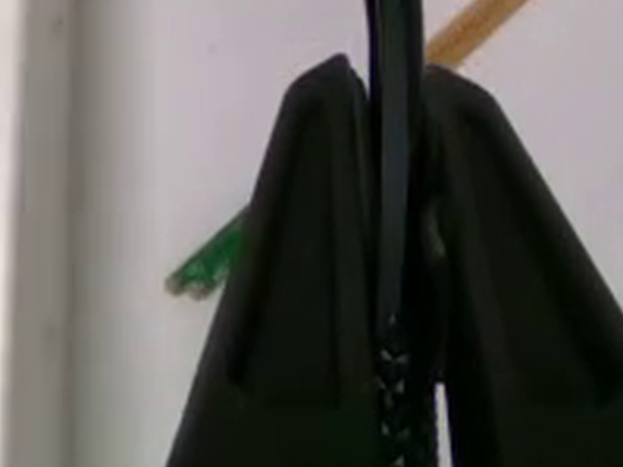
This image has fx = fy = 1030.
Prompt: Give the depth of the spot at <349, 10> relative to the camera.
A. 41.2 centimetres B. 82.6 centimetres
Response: A.

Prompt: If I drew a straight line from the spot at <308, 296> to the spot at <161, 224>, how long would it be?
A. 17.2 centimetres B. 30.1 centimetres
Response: B.

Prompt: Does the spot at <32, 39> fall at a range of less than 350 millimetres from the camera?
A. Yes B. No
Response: A.

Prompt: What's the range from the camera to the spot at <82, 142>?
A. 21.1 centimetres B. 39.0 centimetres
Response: B.

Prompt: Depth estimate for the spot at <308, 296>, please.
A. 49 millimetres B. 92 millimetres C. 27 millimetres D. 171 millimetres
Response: B.

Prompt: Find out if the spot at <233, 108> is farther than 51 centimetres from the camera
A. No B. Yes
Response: A.

